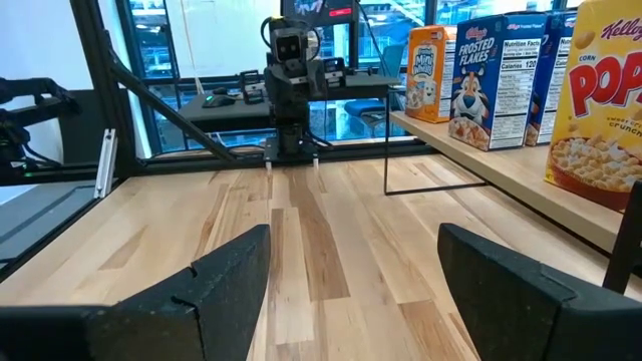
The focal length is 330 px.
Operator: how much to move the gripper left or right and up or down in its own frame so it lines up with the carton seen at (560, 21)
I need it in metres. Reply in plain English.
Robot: The in-plane displacement from the gripper axis to the carton seen at (560, 21) amounts to 0.195 m right and 0.088 m up.
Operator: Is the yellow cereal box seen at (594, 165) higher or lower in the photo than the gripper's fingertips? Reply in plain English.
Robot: In the photo, the yellow cereal box seen at (594, 165) appears higher than the gripper's fingertips.
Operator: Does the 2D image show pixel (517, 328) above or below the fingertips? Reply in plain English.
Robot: In the 2D image, pixel (517, 328) is below the fingertips.
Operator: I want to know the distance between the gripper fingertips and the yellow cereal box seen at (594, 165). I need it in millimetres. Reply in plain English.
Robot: From the fingertips, the distance to the yellow cereal box seen at (594, 165) comes to 186 mm.
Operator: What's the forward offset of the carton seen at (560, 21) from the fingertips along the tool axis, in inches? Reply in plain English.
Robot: Moving straight along its axis, the tool tip reaches the level of the carton seen at (560, 21) after 8.7 in.
